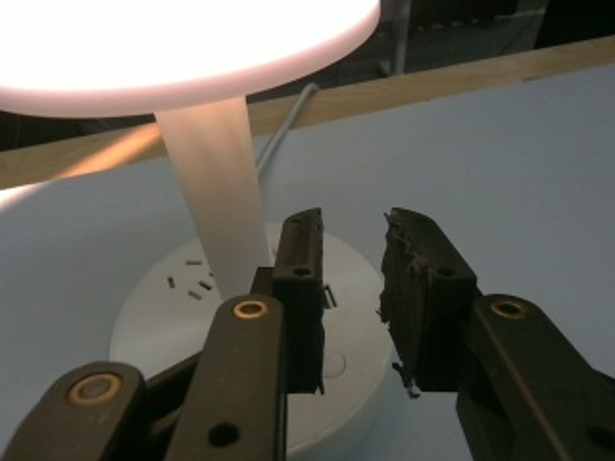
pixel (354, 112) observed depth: 37.8 centimetres
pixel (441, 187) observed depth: 27.3 centimetres
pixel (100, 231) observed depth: 26.2 centimetres
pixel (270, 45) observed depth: 7.9 centimetres
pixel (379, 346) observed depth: 16.0 centimetres
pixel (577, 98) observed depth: 34.7 centimetres
